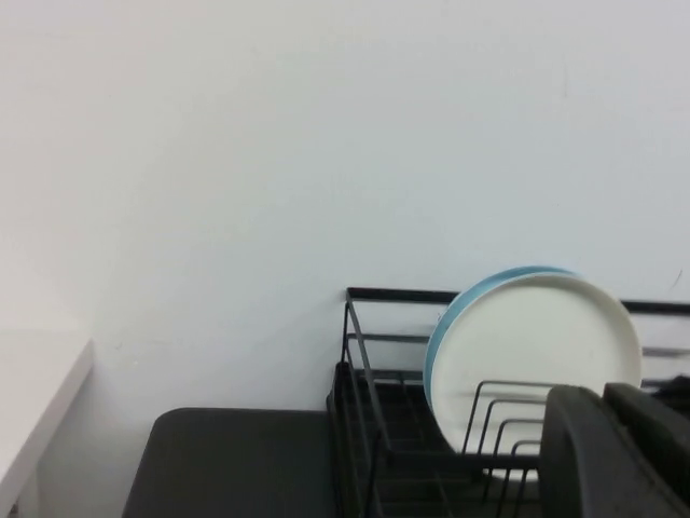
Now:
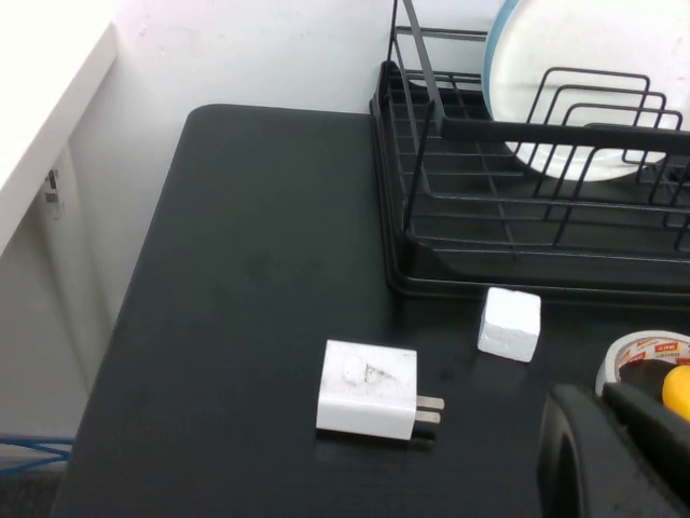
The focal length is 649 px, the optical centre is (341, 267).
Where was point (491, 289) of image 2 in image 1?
out of view
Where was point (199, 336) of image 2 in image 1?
out of view
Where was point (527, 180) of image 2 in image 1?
[475, 482]
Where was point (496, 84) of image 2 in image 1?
[437, 393]
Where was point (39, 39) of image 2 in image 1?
[21, 359]
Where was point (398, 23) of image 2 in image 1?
[349, 331]
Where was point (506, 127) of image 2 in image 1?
[446, 458]
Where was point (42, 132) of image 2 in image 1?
[16, 458]
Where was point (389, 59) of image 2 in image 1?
[343, 361]
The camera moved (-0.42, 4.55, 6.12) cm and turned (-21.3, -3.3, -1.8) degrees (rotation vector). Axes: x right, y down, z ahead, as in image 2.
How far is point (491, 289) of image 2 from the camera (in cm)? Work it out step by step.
Match in image 1: out of view, so can't triangulate
Estimated depth ≈ 44.0 cm
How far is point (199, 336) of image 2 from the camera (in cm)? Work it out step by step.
Match in image 1: out of view, so can't triangulate
Estimated depth ≈ 42.1 cm
